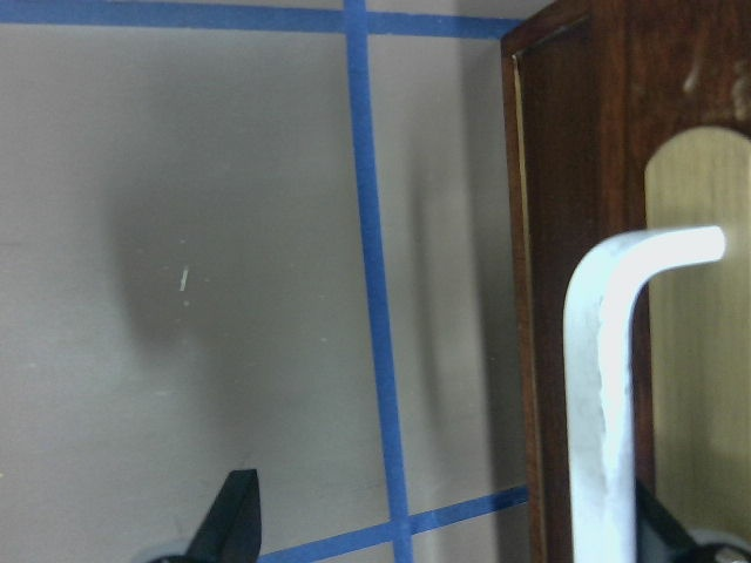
Q1. How far left or right of the fingertips is the metal handle at (x=599, y=387)? (Unit: mm)
A1. Right by 40 millimeters

Q2. For pointing straight at the metal handle at (x=599, y=387), is the needed shift up or down in the camera frame?
A2. Up

Q3. What depth does the camera see the metal handle at (x=599, y=387) at? (Unit: mm)
A3. Around 129 millimeters

